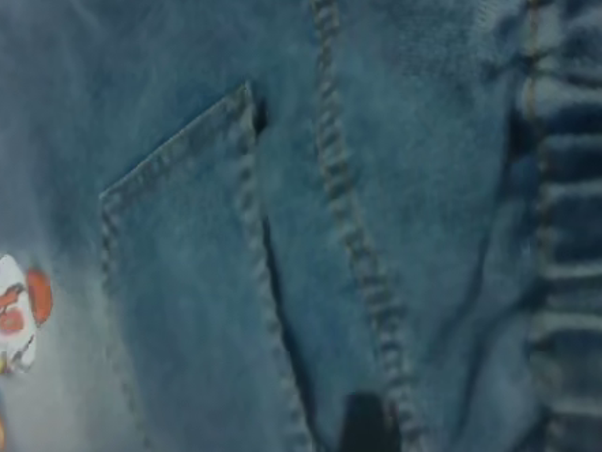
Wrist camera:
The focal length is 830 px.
1. From where the camera stands, is point (30, 358) or point (255, 101) closer?
Should be point (255, 101).
2. 36 centimetres: is point (162, 166) farther than that from the camera? Answer yes or no.
no
3. Tell me how far into the scene point (477, 172) sits, measured from the camera.
Roughly 14.7 centimetres.
